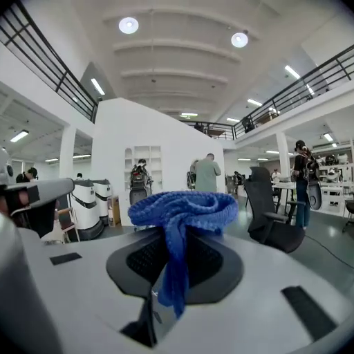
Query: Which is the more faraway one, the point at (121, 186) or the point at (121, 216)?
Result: the point at (121, 186)
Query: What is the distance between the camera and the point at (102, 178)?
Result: 2.43 m
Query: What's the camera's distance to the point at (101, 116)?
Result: 2.56 m
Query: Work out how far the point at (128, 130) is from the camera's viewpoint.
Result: 2.60 m
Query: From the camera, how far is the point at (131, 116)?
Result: 2.65 m
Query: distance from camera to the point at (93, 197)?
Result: 1.71 m
